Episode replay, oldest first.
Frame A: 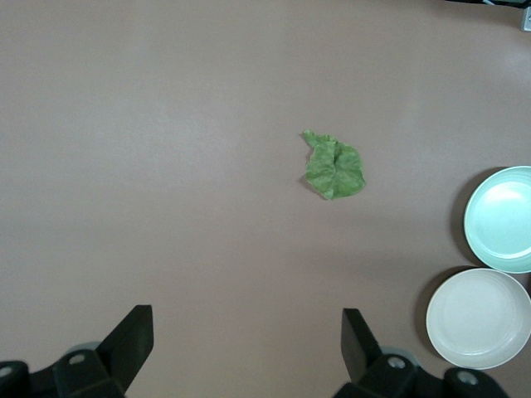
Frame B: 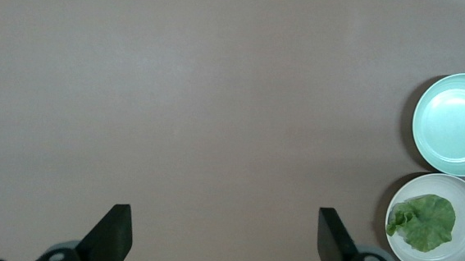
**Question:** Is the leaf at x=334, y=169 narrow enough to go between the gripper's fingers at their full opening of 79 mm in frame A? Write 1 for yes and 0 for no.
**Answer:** 0

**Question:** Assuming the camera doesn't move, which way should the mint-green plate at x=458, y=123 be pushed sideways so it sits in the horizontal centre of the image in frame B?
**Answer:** left

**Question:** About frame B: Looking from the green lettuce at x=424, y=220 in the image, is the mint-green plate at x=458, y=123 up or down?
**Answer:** up

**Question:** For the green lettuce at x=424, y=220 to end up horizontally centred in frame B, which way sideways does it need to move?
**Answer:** left

